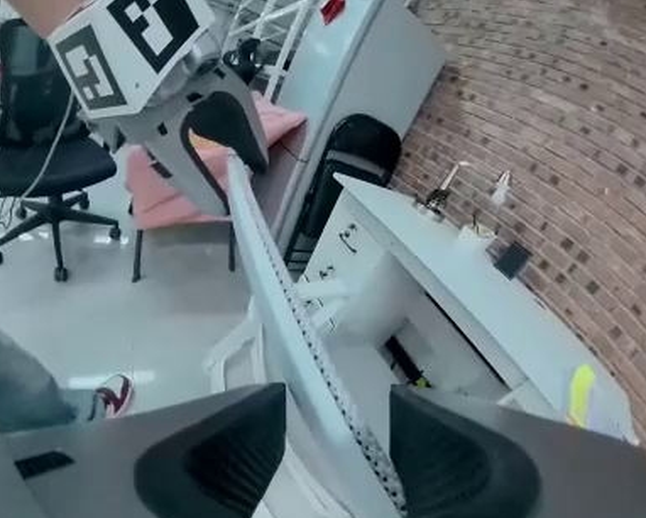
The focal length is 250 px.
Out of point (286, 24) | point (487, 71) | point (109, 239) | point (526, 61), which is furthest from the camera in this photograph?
point (286, 24)

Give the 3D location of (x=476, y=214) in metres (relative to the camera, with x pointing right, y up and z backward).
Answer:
(0.691, 0.205, -1.037)

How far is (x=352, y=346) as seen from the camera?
116.4 centimetres

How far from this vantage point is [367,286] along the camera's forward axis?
85.9 cm

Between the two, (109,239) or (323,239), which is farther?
(109,239)

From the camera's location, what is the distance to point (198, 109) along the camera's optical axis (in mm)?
198

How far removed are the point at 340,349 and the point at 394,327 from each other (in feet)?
1.06

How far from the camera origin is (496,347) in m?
0.46

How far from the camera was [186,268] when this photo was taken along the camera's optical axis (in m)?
1.26

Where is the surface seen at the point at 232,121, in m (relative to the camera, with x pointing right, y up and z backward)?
(-0.084, 0.126, -0.213)

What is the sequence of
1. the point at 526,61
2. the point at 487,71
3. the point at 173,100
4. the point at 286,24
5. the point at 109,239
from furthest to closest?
the point at 286,24, the point at 109,239, the point at 487,71, the point at 526,61, the point at 173,100

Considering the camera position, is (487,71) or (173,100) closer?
(173,100)

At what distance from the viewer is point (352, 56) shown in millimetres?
875

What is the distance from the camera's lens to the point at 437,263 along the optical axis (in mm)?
647

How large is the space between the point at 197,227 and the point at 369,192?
1.17m

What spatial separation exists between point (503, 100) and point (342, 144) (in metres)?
0.78

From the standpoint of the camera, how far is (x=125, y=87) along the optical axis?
0.359 feet

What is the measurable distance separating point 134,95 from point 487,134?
130.4 cm

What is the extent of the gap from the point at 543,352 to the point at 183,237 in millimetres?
1697

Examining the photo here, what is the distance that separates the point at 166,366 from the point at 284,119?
1.11 metres

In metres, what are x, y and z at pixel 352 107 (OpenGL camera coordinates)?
(0.125, 0.672, -1.033)

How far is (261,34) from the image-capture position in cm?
177.5

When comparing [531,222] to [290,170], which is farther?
[290,170]
